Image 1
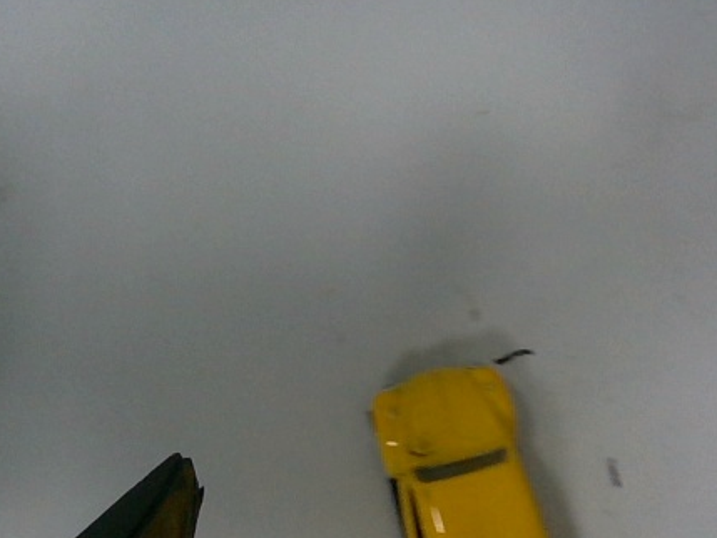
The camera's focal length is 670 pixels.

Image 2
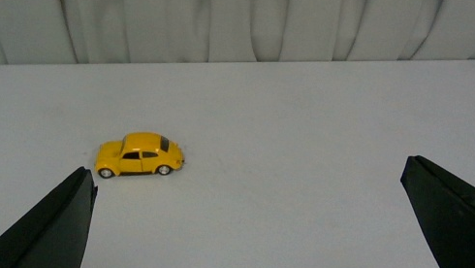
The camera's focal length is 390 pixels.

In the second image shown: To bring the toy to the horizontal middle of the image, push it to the right.
